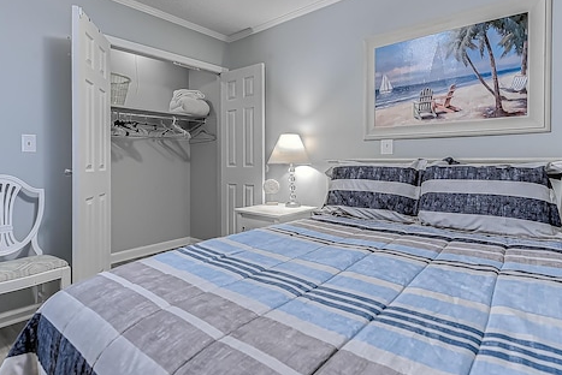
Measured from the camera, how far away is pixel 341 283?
1.08m

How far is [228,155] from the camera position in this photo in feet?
12.2

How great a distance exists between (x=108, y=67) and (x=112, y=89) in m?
0.60

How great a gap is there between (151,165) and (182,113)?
2.42 ft

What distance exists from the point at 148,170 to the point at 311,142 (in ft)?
6.71

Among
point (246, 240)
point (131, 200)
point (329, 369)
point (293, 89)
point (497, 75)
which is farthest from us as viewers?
point (131, 200)

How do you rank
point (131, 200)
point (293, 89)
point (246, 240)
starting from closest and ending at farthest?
1. point (246, 240)
2. point (293, 89)
3. point (131, 200)

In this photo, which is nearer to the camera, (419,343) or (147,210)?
(419,343)

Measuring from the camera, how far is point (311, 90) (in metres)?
3.05

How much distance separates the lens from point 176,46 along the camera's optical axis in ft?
10.8

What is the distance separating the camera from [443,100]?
2301 millimetres

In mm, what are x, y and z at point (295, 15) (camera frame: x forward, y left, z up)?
(3097, -136, 1683)

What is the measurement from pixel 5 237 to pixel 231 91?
7.75 ft

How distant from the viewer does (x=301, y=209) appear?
2.94 meters

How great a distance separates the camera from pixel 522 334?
2.54 ft

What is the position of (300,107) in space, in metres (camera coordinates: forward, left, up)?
(3.15, -0.18, 0.78)

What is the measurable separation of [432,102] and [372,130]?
0.49 m

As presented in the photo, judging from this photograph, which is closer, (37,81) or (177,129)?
(37,81)

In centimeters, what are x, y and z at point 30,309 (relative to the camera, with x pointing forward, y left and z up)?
(246, 183, -88)

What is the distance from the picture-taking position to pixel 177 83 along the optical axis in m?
4.19

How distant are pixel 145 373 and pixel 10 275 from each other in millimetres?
1746

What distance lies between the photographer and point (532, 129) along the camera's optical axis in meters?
2.00

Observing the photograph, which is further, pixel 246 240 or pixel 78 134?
pixel 78 134
